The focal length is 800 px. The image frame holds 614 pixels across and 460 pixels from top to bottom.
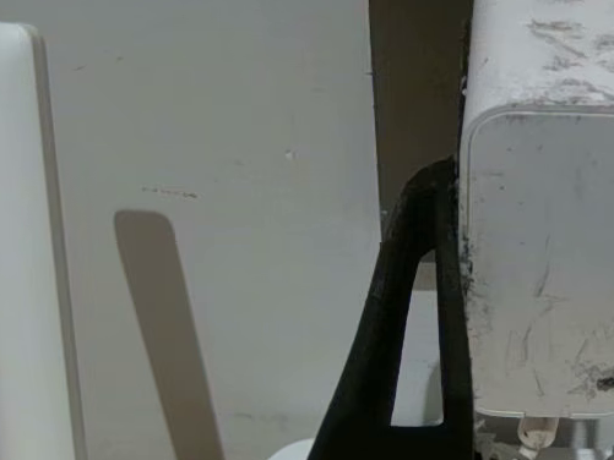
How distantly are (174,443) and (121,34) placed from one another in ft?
0.423

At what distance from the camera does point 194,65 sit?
0.180 metres

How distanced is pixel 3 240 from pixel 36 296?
1.1 centimetres

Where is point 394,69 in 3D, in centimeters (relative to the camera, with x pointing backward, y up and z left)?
(-15.7, 3.2, -1.7)

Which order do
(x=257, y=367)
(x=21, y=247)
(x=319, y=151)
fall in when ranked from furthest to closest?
1. (x=257, y=367)
2. (x=319, y=151)
3. (x=21, y=247)

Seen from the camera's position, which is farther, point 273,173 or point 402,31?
point 273,173

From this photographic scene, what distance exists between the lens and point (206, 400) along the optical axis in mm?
240

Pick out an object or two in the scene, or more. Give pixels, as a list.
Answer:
- white adapter [574, 138]

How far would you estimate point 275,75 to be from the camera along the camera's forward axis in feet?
0.576

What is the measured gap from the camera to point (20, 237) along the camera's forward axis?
0.464 ft

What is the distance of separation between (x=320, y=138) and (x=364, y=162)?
0.011 meters

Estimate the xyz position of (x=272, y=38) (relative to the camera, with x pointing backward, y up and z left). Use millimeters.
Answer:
(-171, 40, 7)

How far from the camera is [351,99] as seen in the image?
0.174 meters

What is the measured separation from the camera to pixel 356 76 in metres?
0.171

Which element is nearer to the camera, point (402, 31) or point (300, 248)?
point (402, 31)

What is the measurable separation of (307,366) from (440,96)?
99 mm

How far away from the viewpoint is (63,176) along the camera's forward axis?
20.5 centimetres

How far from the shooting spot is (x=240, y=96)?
0.593ft
